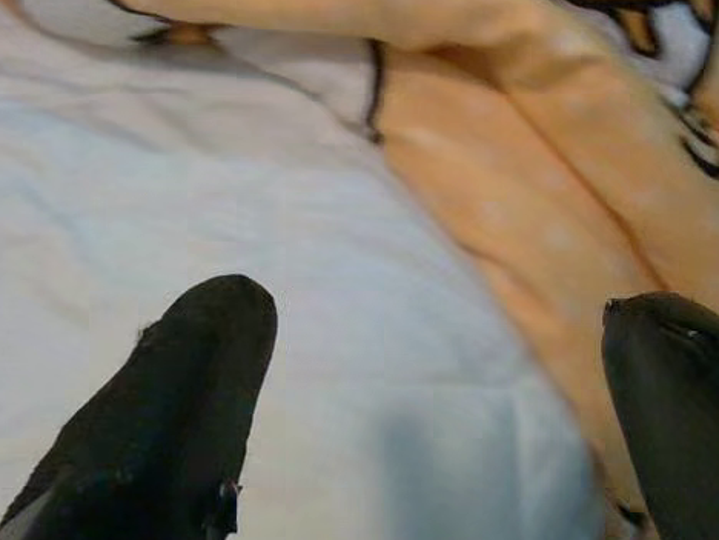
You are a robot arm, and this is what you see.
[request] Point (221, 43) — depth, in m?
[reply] approx. 0.314 meters
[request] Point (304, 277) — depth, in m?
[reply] approx. 0.258 meters
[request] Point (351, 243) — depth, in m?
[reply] approx. 0.265 meters
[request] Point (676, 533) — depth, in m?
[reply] approx. 0.076 meters
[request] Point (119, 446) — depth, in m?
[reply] approx. 0.063 meters
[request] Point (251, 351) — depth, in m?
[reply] approx. 0.091 meters
